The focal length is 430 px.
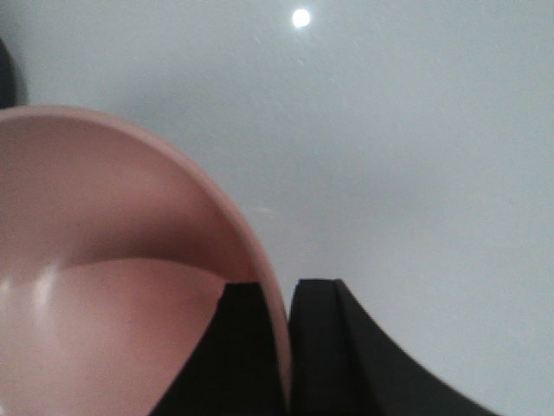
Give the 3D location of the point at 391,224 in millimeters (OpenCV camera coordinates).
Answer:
(66, 15, 240)

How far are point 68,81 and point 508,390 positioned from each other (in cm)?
31.4

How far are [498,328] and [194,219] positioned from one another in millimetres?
177

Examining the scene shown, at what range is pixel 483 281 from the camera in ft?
0.758

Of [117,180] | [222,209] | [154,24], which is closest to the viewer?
[117,180]

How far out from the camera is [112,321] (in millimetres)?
152

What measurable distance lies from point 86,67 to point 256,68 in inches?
4.42

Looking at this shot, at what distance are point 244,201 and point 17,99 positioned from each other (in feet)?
0.519

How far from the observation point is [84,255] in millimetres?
152

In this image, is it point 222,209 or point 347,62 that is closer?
point 222,209

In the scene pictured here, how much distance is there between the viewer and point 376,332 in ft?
0.299

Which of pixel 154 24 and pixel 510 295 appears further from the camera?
pixel 154 24

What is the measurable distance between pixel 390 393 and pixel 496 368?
0.191 metres

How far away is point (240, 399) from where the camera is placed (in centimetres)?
7.1

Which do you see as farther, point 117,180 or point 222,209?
point 222,209

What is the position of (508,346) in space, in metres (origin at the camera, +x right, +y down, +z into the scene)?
(0.123, 0.078, 0.225)

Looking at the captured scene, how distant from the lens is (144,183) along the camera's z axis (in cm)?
13.9

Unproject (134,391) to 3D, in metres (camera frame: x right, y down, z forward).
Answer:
(-0.048, 0.066, 0.148)

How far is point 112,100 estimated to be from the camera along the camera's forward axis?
10.73 inches

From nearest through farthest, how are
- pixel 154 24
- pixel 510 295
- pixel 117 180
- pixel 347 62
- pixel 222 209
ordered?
pixel 117 180, pixel 222 209, pixel 510 295, pixel 347 62, pixel 154 24

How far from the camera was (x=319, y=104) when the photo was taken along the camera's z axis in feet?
0.835

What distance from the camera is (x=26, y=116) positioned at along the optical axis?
0.387 ft

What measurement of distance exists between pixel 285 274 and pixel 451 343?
0.313 feet
